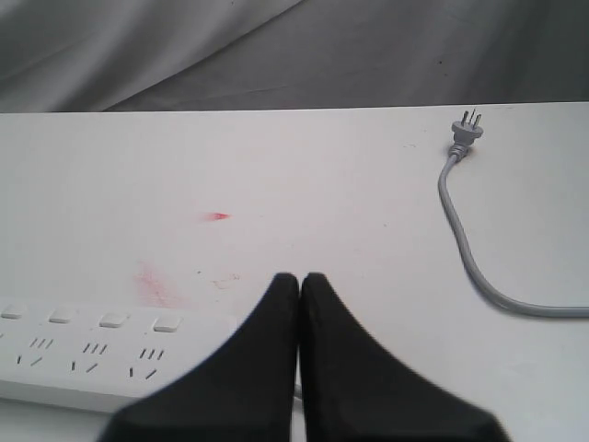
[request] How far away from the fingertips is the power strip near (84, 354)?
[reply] 24.6 centimeters
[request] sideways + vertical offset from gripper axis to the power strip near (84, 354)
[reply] left 14.1 centimeters, down 13.1 centimeters
